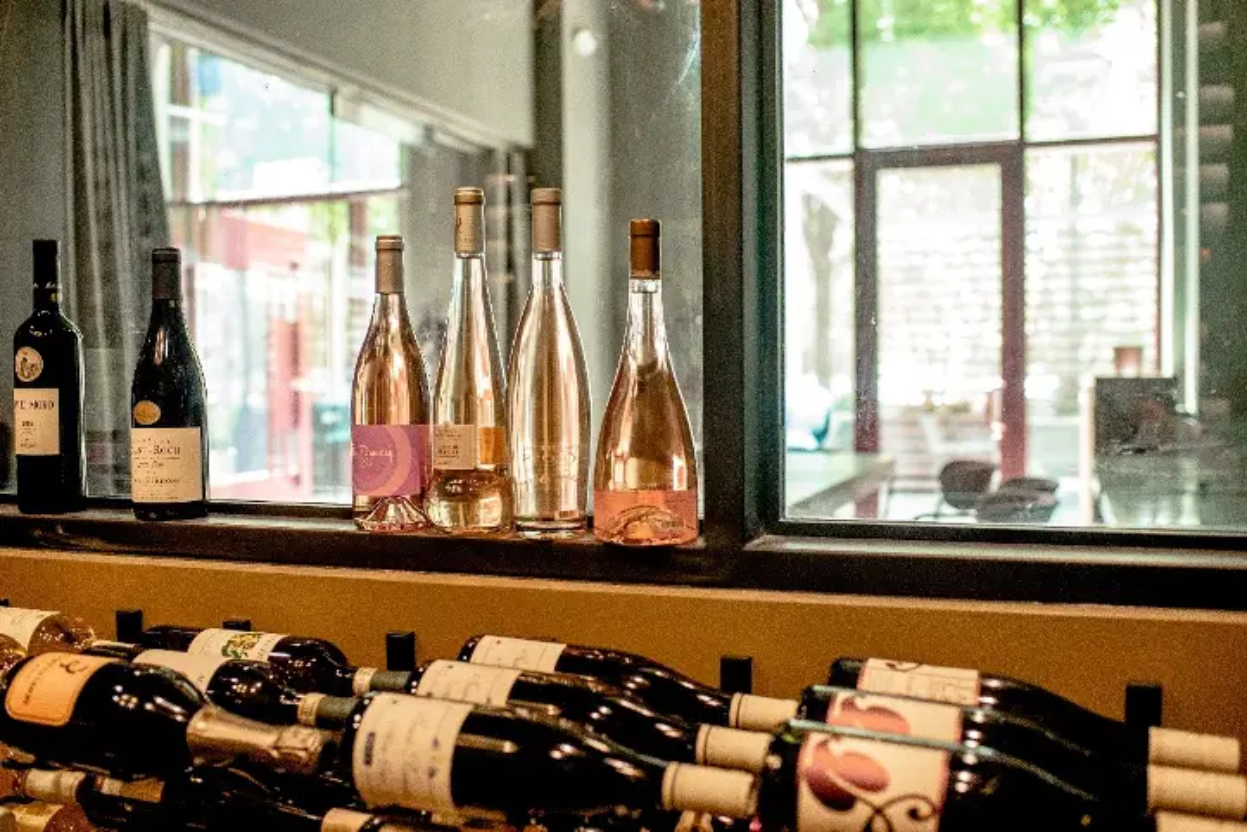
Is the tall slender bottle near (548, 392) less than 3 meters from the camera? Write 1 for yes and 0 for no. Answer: 1
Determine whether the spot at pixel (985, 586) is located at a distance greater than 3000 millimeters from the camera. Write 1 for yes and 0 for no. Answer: 0
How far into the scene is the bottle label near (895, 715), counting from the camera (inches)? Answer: 47.5 inches.
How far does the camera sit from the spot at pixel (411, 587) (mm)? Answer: 1629 millimeters.
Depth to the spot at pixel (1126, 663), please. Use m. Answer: 1.405 meters.
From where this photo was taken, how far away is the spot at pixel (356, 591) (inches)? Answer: 65.1 inches.
